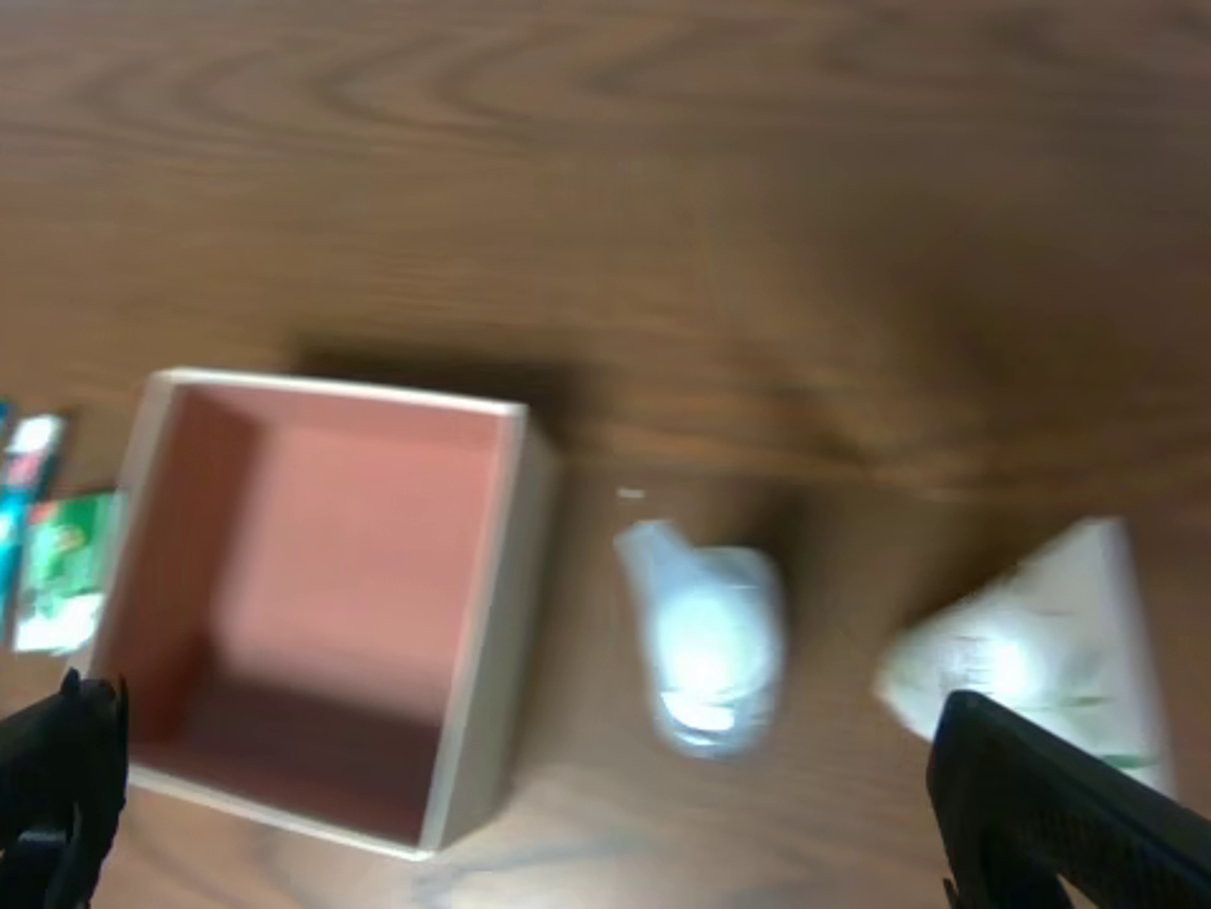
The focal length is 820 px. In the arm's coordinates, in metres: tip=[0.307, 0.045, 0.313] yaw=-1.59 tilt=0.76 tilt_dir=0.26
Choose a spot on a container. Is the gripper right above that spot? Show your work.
Container: pixel (321, 582)
Spot straight below the gripper: (698, 716)
Gap right in the picture ≈ -0.203 m
Gap up in the picture ≈ 0.070 m
Picture right, in the arm's axes = (cos(yaw), sin(yaw)) = (cos(-1.59), sin(-1.59)) = (-0.019, -1.000)
Picture up, in the arm's axes = (-sin(yaw), cos(yaw)) = (1.000, -0.019)
Move = gap right · picture right + gap up · picture up = -0.203 · (-0.019, -1.000) + 0.070 · (1.000, -0.019) = (0.074, 0.202) m
New position = tip + move = (0.307, 0.045) + (0.074, 0.202) = (0.381, 0.247) m
Distance to move = √(0.074² + 0.202²) = 0.215 m
Lined up (within 0.02 m)? 0.215 ≥ 0.02, so no
